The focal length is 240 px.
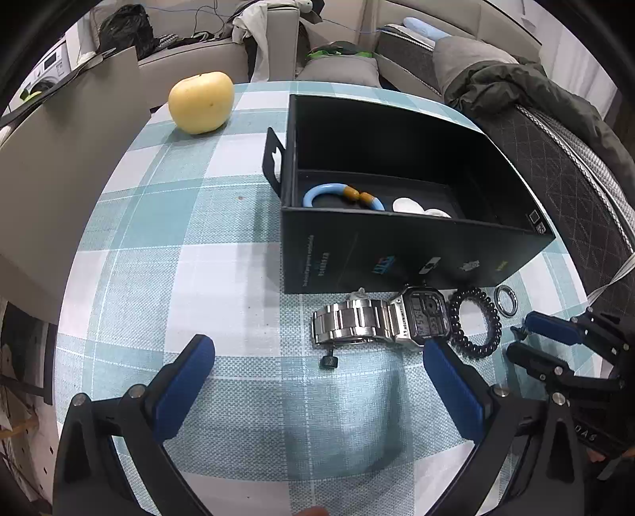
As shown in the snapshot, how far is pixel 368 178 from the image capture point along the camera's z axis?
7.96 inches

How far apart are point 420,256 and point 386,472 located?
121 millimetres

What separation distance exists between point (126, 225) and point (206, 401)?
0.157m

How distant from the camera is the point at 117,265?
13.9 centimetres

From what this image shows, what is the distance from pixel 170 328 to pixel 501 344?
0.229 meters

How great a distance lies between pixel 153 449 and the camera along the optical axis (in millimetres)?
39

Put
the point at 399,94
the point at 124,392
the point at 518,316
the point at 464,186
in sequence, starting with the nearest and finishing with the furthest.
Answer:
1. the point at 124,392
2. the point at 518,316
3. the point at 464,186
4. the point at 399,94

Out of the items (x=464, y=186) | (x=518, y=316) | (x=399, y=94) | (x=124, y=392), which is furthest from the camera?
(x=399, y=94)

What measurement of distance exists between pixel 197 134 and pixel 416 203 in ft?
0.809

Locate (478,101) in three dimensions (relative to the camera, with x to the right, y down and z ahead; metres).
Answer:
(0.480, -0.504, 0.471)

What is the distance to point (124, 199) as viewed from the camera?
171 millimetres

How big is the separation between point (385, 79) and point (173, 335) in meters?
1.594

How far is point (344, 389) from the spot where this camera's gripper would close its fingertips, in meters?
0.035

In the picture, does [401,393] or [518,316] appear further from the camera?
[518,316]

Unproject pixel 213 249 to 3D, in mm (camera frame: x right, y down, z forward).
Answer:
(-70, -14, 154)

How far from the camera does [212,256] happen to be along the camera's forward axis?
15.2 centimetres

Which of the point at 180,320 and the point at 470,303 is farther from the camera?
the point at 470,303

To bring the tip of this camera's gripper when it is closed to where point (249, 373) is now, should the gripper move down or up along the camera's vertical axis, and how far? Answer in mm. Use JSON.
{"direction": "down", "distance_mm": 20}

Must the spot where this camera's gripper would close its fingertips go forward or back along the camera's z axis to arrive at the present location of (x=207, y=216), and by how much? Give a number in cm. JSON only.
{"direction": "forward", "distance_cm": 3.7}

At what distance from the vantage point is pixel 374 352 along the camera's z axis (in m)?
0.133

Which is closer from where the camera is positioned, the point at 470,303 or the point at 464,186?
the point at 470,303

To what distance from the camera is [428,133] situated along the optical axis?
6.42 inches

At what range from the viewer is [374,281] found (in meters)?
0.137

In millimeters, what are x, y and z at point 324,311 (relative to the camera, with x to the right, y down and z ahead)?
(4, 21, 126)

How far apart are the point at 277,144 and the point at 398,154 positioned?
109 mm

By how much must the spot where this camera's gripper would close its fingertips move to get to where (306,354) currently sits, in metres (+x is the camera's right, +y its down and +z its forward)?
(-0.006, 0.011, -0.002)

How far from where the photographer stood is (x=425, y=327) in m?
0.126
